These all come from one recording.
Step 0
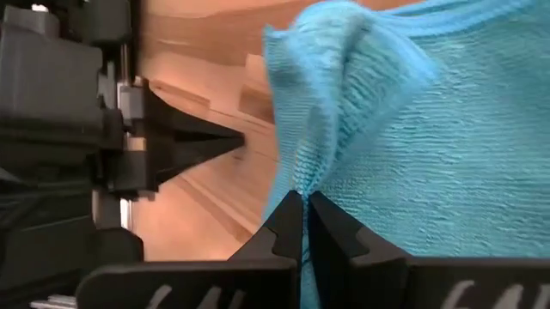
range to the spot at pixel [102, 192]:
136 mm
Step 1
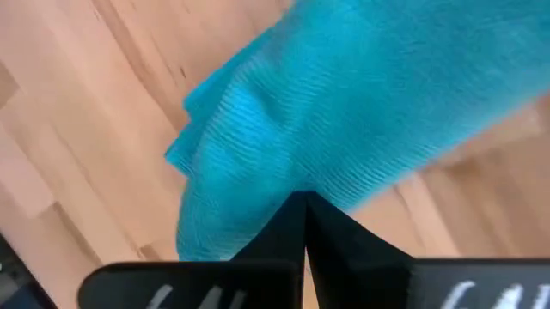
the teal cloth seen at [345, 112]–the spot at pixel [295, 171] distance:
30 mm
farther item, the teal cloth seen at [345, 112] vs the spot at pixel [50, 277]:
the spot at pixel [50, 277]
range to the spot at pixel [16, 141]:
187 mm
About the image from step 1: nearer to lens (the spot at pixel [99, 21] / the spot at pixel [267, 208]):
the spot at pixel [267, 208]
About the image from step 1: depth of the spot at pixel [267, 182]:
116 mm
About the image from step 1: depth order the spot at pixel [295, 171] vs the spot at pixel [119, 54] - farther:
the spot at pixel [119, 54]
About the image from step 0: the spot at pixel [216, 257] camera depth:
253 mm
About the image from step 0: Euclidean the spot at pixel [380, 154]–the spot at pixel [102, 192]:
139 mm
